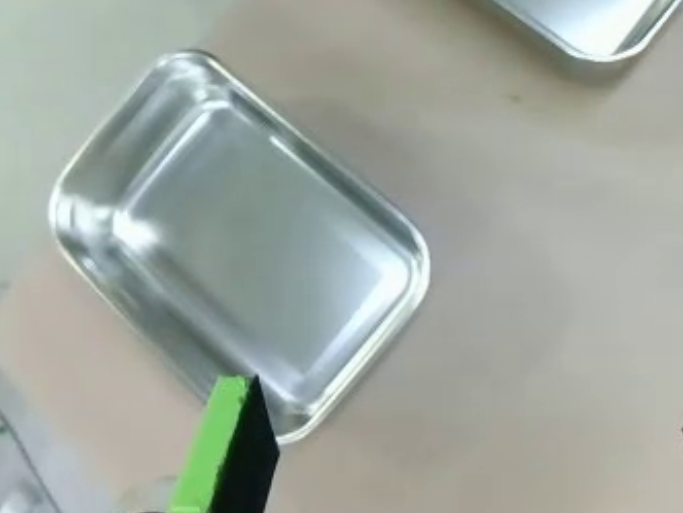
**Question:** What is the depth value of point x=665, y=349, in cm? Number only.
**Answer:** 35.7

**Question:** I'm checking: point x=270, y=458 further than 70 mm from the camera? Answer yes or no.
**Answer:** yes

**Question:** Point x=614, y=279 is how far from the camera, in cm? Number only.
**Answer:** 36.7

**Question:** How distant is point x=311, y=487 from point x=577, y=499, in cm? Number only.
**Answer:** 14.0

